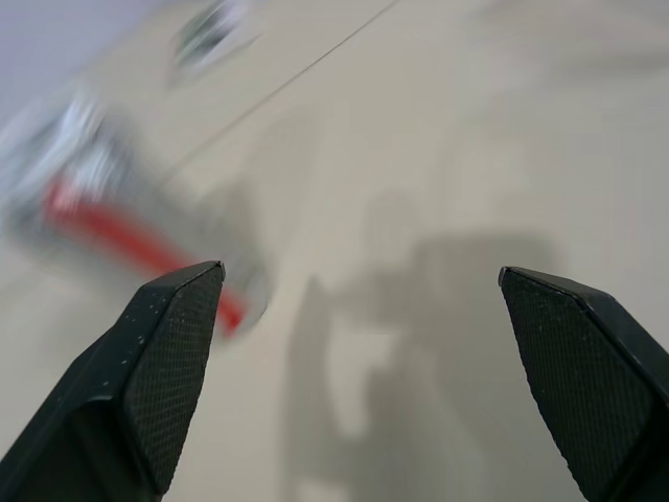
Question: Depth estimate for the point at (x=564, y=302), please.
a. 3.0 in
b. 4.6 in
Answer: a

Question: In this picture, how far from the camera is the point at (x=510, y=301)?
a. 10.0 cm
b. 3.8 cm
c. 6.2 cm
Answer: a

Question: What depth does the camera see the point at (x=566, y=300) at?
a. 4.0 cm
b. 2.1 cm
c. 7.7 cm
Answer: c

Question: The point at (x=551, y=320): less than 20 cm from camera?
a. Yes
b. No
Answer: a

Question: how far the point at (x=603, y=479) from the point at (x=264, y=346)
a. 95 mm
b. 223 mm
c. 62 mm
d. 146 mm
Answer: d

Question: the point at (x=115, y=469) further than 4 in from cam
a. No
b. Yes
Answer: a

